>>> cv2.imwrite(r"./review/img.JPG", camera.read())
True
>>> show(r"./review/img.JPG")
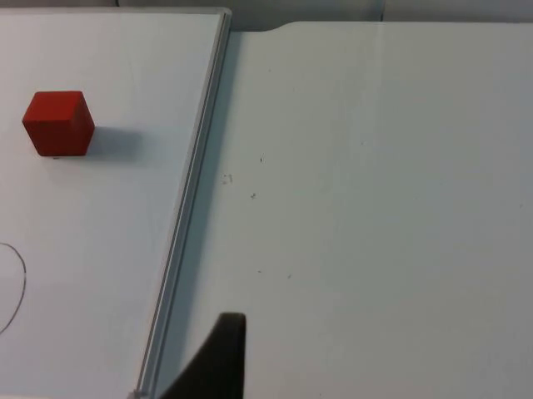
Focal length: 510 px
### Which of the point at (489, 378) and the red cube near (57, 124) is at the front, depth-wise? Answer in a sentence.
Between the red cube near (57, 124) and the point at (489, 378), the nearer to the camera turns out to be the point at (489, 378).

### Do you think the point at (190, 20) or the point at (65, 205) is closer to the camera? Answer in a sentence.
Of the point at (190, 20) and the point at (65, 205), the one in front from the camera's view is the point at (65, 205).

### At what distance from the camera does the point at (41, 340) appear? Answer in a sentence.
Looking through the camera, the point at (41, 340) is about 0.413 m away.

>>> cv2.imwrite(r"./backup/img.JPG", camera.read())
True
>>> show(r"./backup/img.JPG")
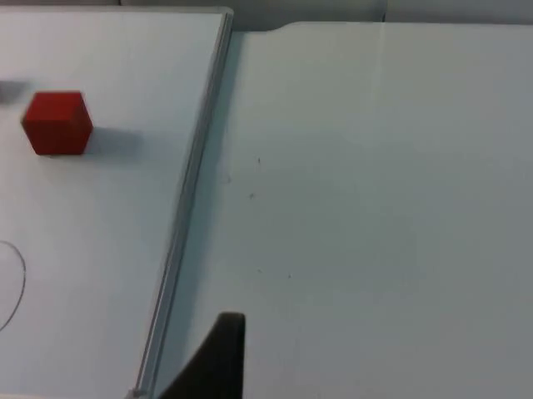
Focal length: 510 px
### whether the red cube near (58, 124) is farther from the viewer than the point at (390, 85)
nope

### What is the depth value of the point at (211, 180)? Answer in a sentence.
The distance between the lens and the point at (211, 180) is 0.531 m.

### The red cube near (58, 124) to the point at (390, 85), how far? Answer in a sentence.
From the red cube near (58, 124) to the point at (390, 85) it is 0.384 m.

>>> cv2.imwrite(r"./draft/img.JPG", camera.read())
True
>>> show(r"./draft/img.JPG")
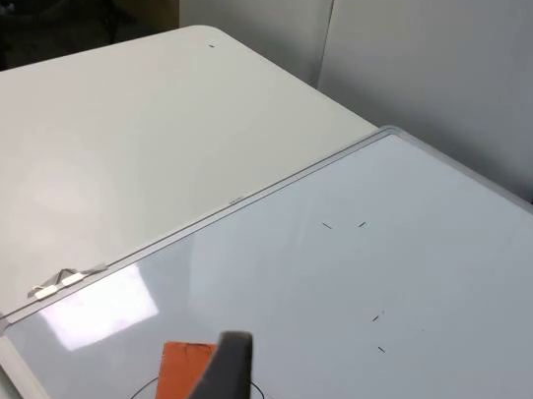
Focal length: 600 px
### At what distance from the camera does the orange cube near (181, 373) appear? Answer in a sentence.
The camera's distance to the orange cube near (181, 373) comes out to 0.393 m.

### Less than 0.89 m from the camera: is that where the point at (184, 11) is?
nope

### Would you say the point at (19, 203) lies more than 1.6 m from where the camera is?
nope

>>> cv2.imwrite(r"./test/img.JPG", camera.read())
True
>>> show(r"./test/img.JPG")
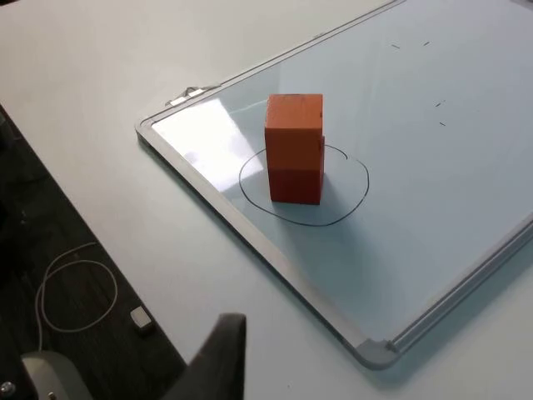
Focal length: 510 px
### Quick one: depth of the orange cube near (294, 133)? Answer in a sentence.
Judging by eye, the orange cube near (294, 133) is 0.435 m from the camera.

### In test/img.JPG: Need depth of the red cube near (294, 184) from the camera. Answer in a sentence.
The depth at the red cube near (294, 184) is 0.487 m.

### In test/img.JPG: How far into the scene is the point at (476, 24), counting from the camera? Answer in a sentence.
In camera coordinates, the point at (476, 24) has a depth of 0.729 m.

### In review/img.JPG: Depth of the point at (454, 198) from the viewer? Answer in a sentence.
Along the camera's viewing axis, the point at (454, 198) is 0.502 m out.

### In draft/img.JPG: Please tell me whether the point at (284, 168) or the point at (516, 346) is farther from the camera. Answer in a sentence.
Depth comparison of the point at (284, 168) and the point at (516, 346): the farther is the point at (284, 168).

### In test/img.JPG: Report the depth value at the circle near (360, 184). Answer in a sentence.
The circle near (360, 184) sits 0.524 m from the camera.

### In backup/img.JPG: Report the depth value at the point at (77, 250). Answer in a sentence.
Measured from the camera, the point at (77, 250) is 0.468 m away.

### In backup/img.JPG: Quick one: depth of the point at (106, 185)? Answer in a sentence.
The camera's distance to the point at (106, 185) comes out to 0.521 m.

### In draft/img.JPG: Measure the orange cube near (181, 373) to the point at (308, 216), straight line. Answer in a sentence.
The estimated distance from the point at (308, 216) to the orange cube near (181, 373) is 0.331 m.

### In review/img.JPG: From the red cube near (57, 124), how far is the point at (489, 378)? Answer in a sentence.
The real-world distance between the red cube near (57, 124) and the point at (489, 378) is approximately 0.455 m.

